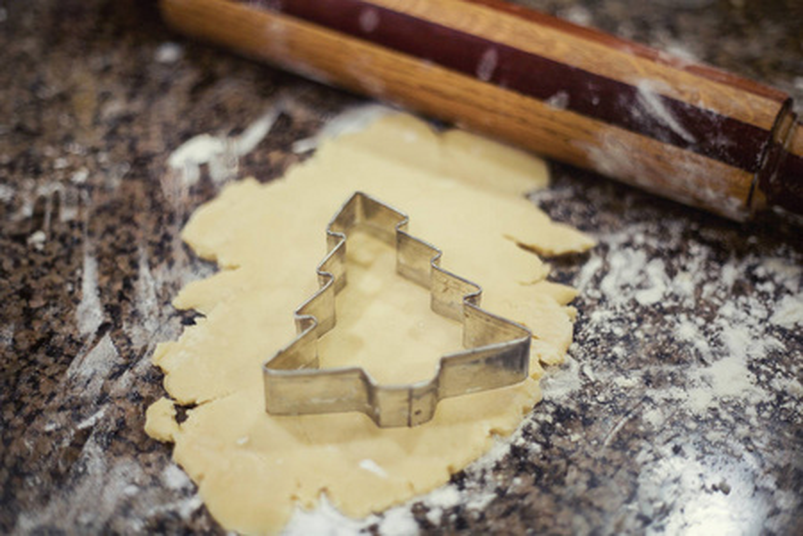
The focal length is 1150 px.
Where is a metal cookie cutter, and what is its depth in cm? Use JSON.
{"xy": [355, 385], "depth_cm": 29.1}
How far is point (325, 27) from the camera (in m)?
0.38
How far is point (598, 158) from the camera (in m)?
0.35
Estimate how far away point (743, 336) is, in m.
0.32
